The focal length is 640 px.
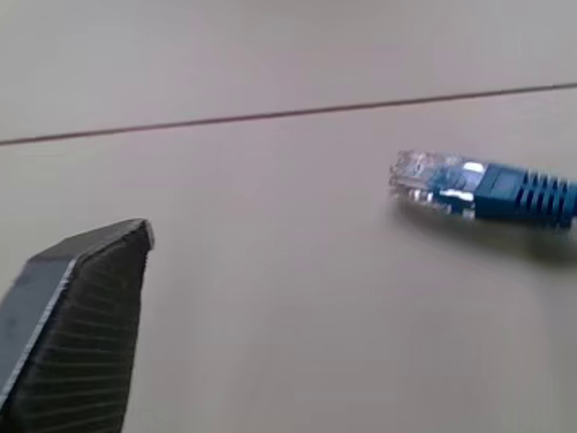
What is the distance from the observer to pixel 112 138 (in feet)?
0.629

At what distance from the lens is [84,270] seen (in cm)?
7.5

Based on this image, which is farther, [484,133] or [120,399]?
[484,133]

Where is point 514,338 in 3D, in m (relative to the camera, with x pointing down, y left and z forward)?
(0.024, -0.045, 0.127)

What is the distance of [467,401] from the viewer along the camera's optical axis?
0.393ft

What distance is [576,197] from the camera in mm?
137

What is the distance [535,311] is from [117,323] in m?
0.087

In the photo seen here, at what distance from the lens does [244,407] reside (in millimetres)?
120

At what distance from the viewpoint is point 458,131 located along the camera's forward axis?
164mm

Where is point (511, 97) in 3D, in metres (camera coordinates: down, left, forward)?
(-0.031, -0.058, 0.167)

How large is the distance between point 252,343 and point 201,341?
11 millimetres

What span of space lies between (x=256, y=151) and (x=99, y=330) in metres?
0.106

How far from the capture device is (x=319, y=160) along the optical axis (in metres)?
0.168

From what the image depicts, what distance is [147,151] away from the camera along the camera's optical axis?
185 mm

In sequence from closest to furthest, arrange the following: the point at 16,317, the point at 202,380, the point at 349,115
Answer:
the point at 16,317 < the point at 202,380 < the point at 349,115

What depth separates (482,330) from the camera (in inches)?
5.12

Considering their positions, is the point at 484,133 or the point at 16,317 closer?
the point at 16,317

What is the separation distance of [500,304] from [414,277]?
0.063ft

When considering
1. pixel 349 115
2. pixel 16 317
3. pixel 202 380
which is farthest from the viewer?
pixel 349 115

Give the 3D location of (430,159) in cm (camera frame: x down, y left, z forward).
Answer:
(-1.4, -3.4, 15.4)

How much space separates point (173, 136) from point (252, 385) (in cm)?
8.8

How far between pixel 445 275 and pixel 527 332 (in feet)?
0.070

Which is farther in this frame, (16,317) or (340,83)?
(340,83)
